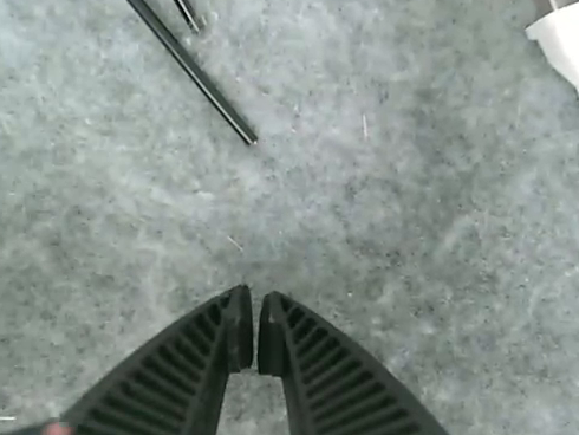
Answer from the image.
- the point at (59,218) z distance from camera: 0.134m
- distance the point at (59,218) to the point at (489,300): 0.115m
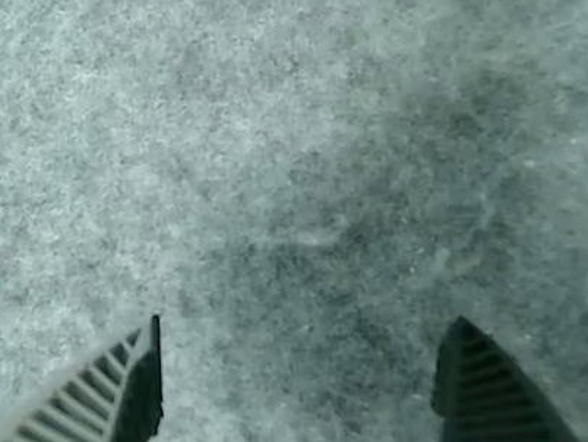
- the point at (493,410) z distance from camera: 0.105m
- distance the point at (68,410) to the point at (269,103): 0.090m
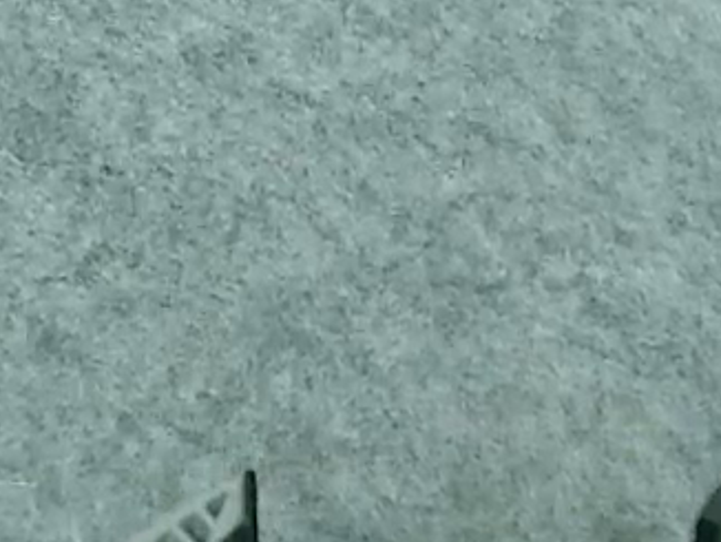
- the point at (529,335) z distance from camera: 0.221m
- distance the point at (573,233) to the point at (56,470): 0.132m
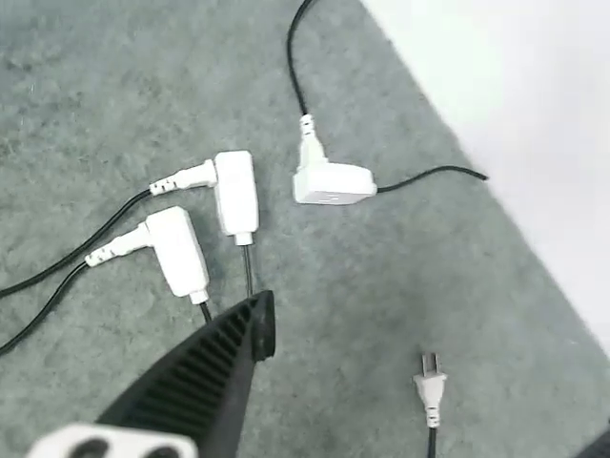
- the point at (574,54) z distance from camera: 0.285m
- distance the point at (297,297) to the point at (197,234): 0.076m
